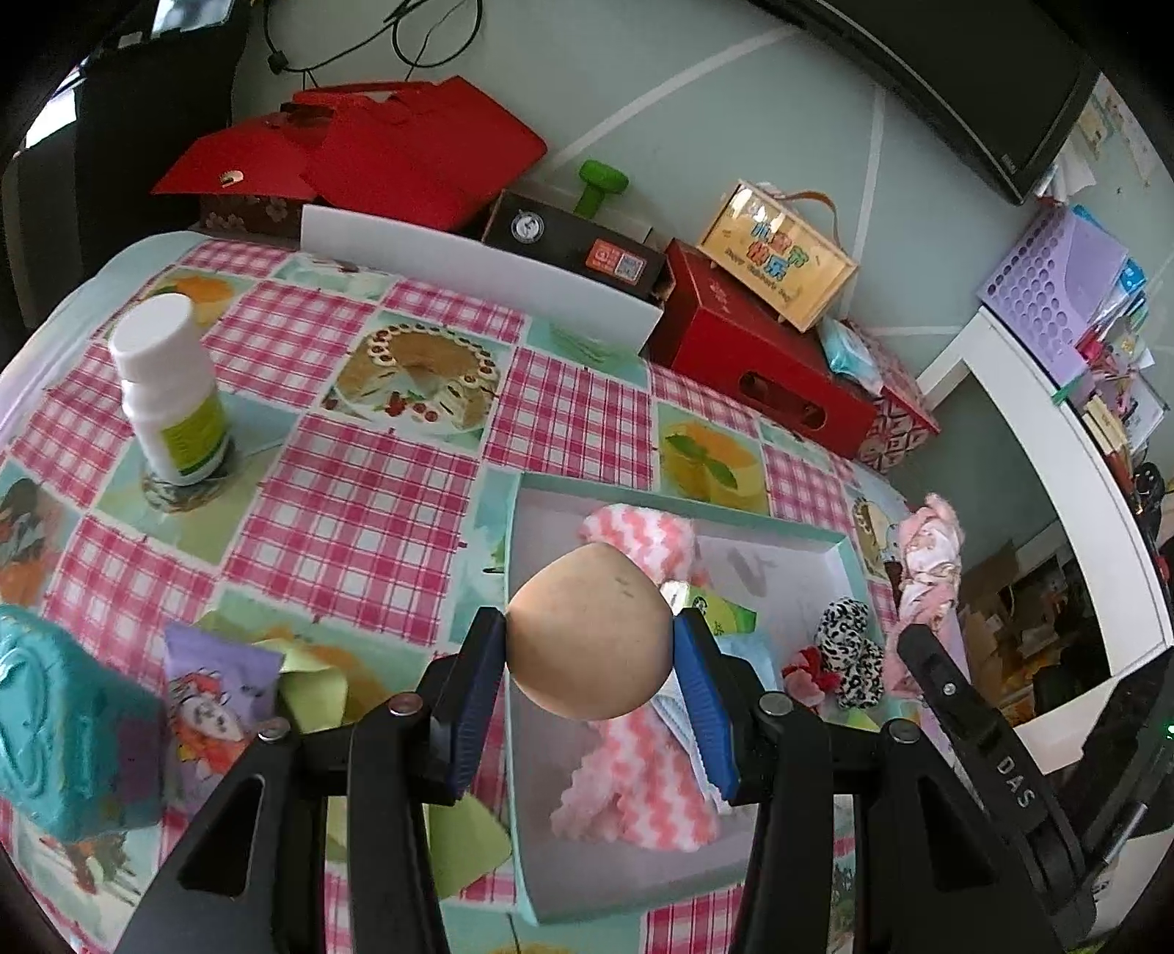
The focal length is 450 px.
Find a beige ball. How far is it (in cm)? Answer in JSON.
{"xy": [588, 627], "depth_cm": 11.1}
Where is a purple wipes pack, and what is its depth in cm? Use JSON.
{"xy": [221, 687], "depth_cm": 12.1}
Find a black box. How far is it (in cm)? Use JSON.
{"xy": [527, 227], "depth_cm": 36.8}
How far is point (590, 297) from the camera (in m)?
0.416
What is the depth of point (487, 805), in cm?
17.2
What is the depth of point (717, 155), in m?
0.505
